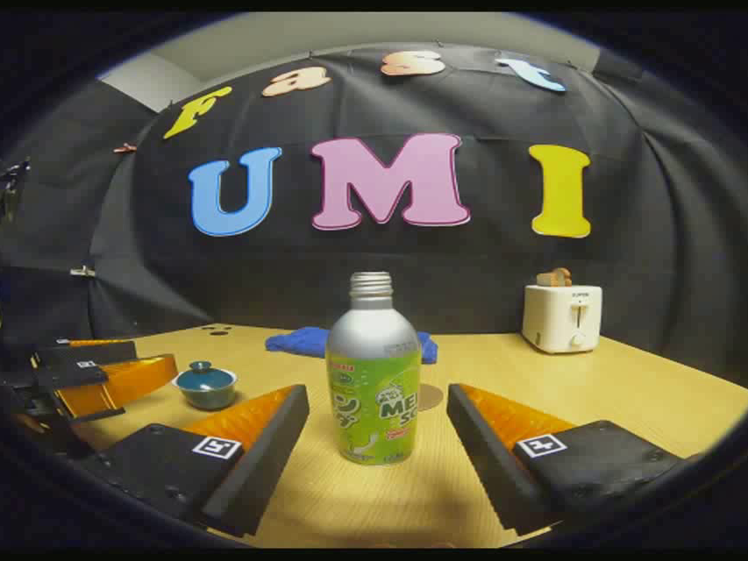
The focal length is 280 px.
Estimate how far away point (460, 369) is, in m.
0.440
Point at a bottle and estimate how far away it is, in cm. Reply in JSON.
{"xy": [373, 349], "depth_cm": 16.8}
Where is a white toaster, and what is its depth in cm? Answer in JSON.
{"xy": [560, 308], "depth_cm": 43.6}
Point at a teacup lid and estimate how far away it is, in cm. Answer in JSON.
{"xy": [205, 378], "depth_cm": 27.8}
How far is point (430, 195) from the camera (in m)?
0.600
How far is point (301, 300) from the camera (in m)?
0.708
